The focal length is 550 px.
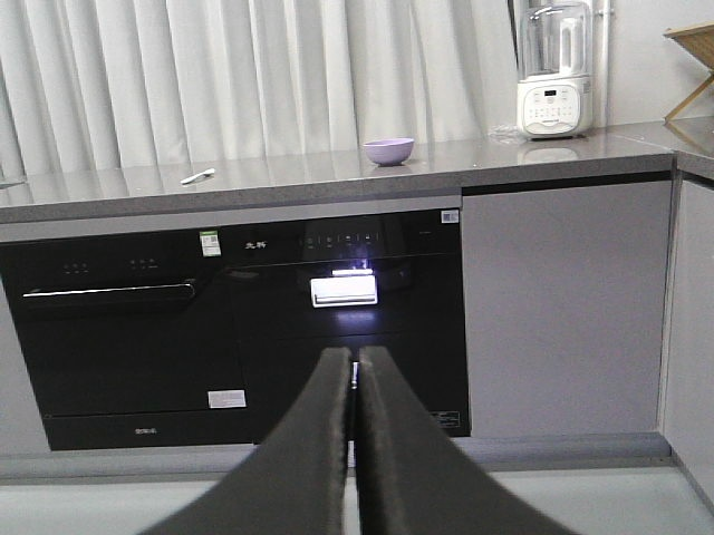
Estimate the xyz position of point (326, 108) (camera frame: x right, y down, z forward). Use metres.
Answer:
(-0.100, -0.484, 1.867)

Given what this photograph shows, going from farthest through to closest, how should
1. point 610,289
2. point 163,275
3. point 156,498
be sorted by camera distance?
point 156,498, point 163,275, point 610,289

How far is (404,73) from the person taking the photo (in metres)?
1.80

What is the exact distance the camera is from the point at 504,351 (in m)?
1.38

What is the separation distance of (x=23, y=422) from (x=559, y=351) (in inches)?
56.88

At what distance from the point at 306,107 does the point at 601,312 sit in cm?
110.3

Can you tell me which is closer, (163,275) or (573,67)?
(163,275)

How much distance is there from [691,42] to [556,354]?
989 mm

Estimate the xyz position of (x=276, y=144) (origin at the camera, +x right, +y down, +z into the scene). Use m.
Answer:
(-0.272, -0.370, 1.896)

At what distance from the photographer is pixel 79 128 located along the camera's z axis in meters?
1.99

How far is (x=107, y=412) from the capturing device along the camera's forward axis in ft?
5.00

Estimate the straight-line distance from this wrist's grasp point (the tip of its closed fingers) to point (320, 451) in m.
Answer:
0.04

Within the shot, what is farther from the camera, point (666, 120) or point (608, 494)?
point (666, 120)

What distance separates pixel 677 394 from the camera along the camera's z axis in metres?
1.28

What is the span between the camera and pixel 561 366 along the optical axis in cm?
137.8

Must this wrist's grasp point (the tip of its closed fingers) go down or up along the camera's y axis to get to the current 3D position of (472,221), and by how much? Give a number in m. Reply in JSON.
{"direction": "up", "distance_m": 0.102}

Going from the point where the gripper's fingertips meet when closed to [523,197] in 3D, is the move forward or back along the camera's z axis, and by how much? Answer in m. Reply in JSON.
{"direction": "forward", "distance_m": 1.134}

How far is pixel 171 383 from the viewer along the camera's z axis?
58.40 inches

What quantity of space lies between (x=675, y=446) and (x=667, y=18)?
1.23m

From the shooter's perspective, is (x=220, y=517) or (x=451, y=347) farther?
(x=451, y=347)

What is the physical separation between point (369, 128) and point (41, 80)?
112.5 cm

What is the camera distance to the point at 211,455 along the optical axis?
1.56 metres

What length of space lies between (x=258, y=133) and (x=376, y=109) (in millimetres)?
413

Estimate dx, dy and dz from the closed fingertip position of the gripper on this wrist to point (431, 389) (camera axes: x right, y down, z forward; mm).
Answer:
(193, 323, 1314)

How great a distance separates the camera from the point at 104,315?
4.695 feet

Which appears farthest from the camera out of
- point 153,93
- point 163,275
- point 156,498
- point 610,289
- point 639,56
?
point 153,93

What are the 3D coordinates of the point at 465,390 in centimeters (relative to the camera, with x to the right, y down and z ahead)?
(28.0, 35.4, 142.6)
